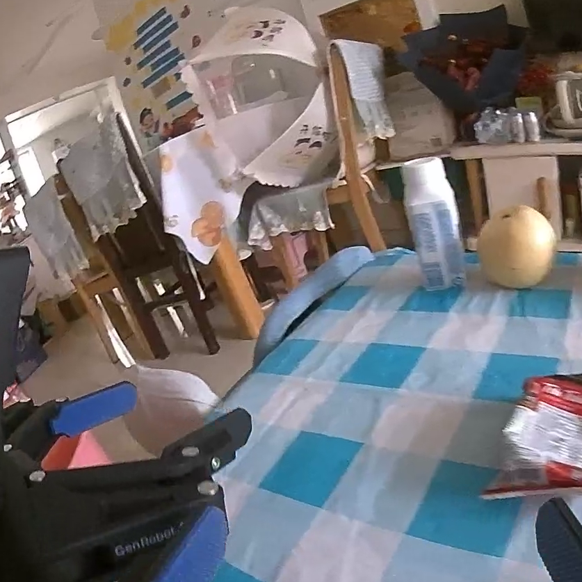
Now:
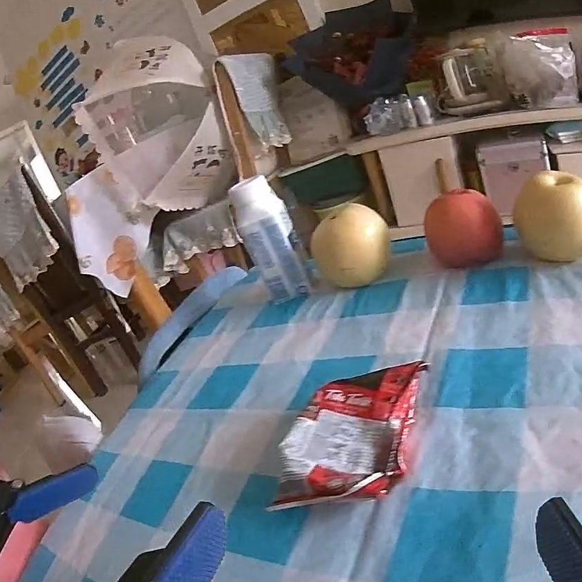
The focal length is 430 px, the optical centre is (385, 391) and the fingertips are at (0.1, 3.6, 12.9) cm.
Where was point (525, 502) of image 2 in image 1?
out of view
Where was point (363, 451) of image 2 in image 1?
out of view
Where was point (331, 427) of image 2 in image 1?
[550, 420]
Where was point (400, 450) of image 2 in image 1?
out of view
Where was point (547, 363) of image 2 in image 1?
out of view
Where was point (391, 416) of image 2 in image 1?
out of view
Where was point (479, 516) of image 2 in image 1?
out of view
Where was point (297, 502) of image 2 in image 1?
[522, 492]
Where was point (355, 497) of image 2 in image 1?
out of view
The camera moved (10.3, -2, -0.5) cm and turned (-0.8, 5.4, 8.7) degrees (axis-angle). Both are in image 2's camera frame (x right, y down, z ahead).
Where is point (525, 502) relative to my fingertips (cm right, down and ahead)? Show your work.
Match in image 1: out of view, so can't triangulate
Depth by eye ≈ 19.5 cm
Right of the camera ≈ 6.8 cm
Down from the camera ≈ 5.4 cm
From the fingertips = (right, down, depth) - fingertips = (6.8, 5.4, 19.5) - (0.1, 3.6, 12.9) = (6.7, 1.8, 6.6) cm
Between the fingers? no
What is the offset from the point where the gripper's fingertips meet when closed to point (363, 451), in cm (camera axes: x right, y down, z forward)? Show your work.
Match in image 1: out of view, so can't triangulate
Depth by eye ≈ 23.3 cm
Right of the camera = (x - centre x) * depth / focal length = (363 - 385) * 23.3 / 430 = -1.2 cm
Down from the camera = (y - centre y) * depth / focal length = (451 - 391) * 23.3 / 430 = 3.3 cm
From the fingertips = (right, down, depth) - fingertips = (-1.2, 3.3, 23.3) - (0.1, 3.6, 12.9) = (-1.3, -0.3, 10.4) cm
Between the fingers? no
